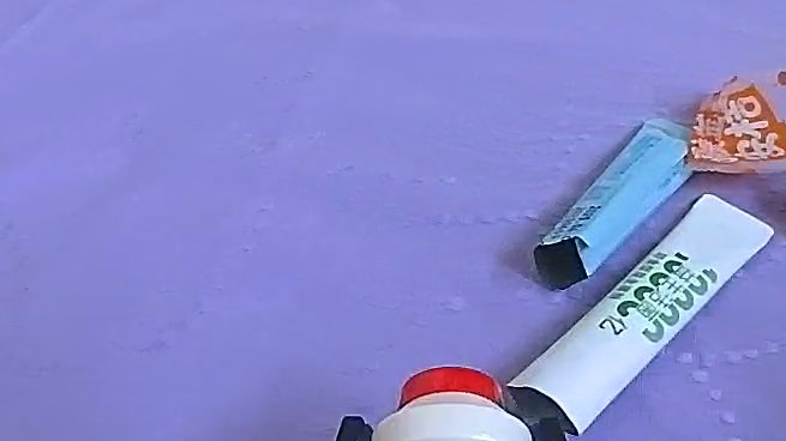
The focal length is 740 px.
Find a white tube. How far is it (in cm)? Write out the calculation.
Pixel: (607, 348)
Edge pixels: (619, 284), (673, 336)
Size in the image = sqrt((673 - 619)^2 + (336 - 284)^2) = 75 px
True size: about 1.7 cm
Distance = focal length * true size / size in the image = 740 * 1.7 / 75 = 16.8 cm
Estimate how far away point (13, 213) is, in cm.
19.2
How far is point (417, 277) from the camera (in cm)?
18.3
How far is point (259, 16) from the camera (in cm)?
26.9
